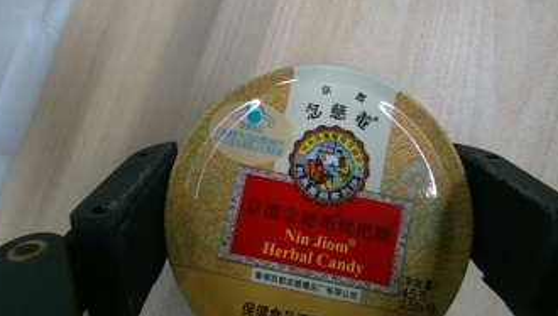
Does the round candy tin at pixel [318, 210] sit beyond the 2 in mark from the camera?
yes
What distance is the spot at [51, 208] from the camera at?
approx. 4.2 in
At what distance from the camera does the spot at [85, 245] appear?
approx. 2.6 in
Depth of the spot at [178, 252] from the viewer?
approx. 2.9 in
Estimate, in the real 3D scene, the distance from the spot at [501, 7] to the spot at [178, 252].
approx. 4.7 in
